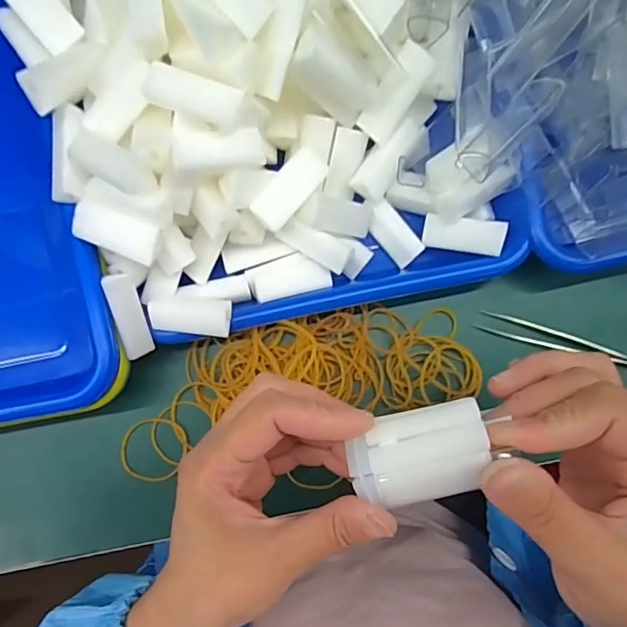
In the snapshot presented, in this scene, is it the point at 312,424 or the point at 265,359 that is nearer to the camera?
the point at 312,424

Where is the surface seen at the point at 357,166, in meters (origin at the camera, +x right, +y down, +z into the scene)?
(0.024, -0.078, 0.315)

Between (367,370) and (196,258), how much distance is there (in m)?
0.124

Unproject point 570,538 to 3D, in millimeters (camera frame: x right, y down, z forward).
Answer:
(94, 84, 175)

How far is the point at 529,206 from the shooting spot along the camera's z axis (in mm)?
308

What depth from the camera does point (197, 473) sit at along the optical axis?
19.2cm

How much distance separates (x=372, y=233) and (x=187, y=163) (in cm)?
11.6

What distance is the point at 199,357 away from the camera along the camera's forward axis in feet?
1.056

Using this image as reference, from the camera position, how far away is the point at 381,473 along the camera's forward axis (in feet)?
0.623

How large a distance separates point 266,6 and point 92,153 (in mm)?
108

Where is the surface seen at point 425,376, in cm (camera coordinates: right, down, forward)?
(6.9, 4.3, 31.3)

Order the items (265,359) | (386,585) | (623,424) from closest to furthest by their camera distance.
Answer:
(623,424), (386,585), (265,359)

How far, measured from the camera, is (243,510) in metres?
0.195

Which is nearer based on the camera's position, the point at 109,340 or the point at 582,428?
the point at 582,428

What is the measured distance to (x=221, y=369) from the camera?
1.032 feet

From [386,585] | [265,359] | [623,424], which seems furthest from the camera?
[265,359]

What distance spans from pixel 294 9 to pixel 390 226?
0.379ft

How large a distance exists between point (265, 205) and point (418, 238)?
0.095 meters

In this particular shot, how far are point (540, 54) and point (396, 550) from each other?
0.289m

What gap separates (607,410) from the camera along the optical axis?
17.7 cm

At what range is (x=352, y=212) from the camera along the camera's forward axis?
0.318 metres

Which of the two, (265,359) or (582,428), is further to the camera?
(265,359)

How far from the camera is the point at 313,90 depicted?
11.52 inches
